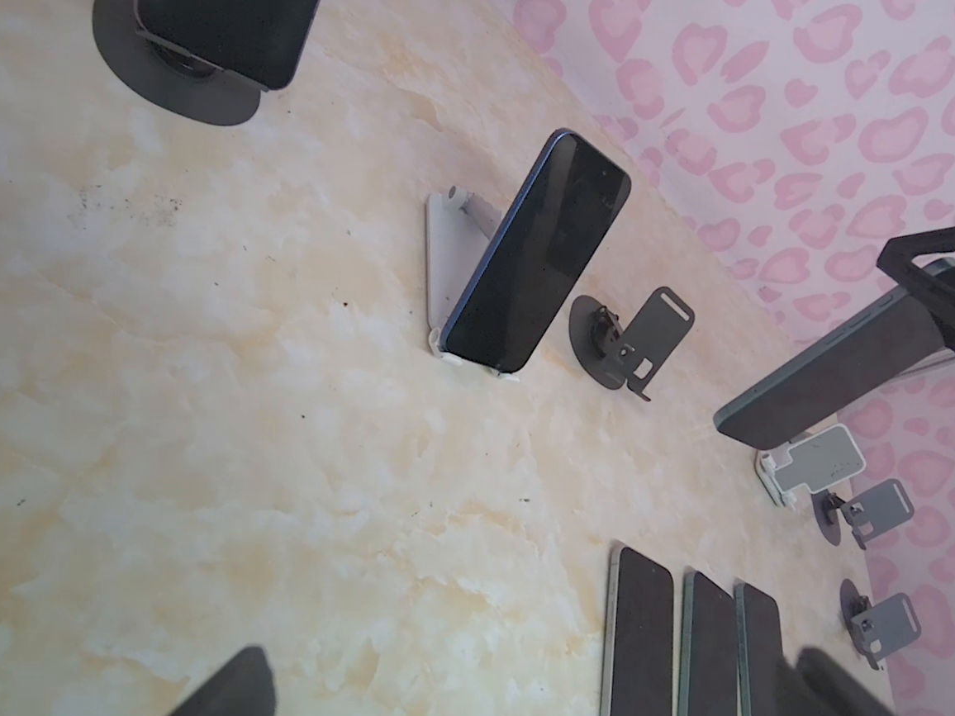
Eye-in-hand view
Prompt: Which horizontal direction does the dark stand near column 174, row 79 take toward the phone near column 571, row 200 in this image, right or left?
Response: Right.

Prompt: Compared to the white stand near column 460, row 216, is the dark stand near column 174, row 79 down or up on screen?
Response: Up.

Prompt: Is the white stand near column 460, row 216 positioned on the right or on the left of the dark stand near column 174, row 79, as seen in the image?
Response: Right.

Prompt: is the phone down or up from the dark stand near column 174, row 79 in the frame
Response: Down.

